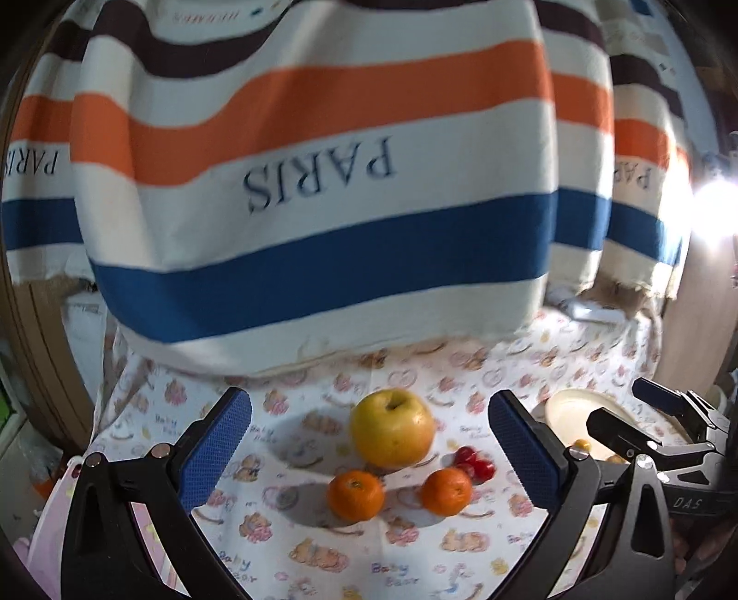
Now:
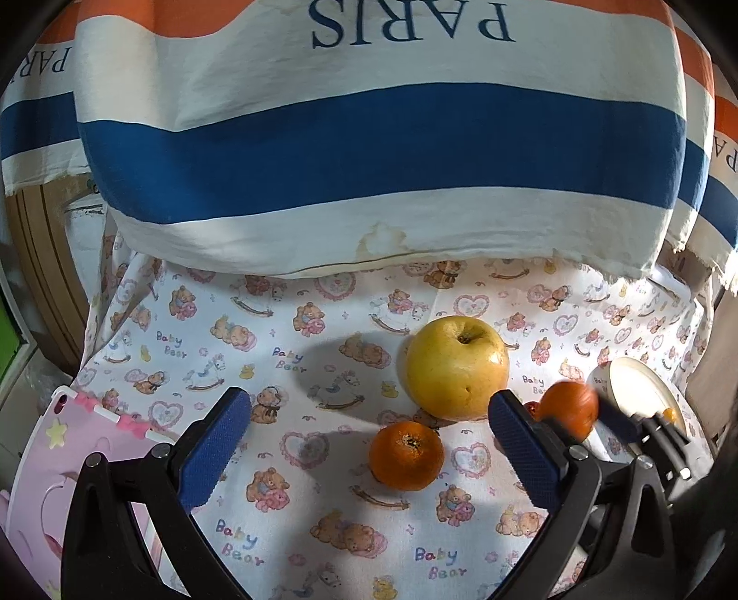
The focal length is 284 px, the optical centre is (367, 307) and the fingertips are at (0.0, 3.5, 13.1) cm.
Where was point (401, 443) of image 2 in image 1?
[347, 485]
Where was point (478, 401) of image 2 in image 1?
[406, 452]
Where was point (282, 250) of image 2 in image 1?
[245, 358]
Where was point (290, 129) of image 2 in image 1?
[243, 273]
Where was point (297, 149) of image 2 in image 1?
[249, 287]
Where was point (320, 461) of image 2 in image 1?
[292, 505]
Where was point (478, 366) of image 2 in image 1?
[402, 426]
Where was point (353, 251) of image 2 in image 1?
[295, 356]
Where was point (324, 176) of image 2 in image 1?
[269, 305]
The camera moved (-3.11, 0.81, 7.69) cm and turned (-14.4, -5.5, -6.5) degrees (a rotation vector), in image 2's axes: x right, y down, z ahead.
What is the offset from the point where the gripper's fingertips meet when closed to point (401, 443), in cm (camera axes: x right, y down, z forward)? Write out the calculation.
Match in image 1: (347, 485)
Lens distortion: too large to triangulate
Estimated depth: about 16.3 cm
Right of the camera: about 2.1 cm
Down from the camera: about 8.5 cm
From the fingertips = (right, down, depth) - fingertips = (2.1, 8.5, 16.3) - (0.0, 3.5, 13.1) = (2.1, 5.0, 3.2) cm
If I closed now, would that point be between the fingertips? no
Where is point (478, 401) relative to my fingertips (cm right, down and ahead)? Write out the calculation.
Match in image 1: (406, 452)
Lens distortion: too large to triangulate
Estimated depth: about 18.7 cm
Right of the camera: about 8.1 cm
Down from the camera: about 6.8 cm
From the fingertips = (right, down, depth) - fingertips = (8.1, 6.8, 18.7) - (0.0, 3.5, 13.1) = (8.1, 3.3, 5.6) cm
If I closed now, would that point be between the fingertips? no
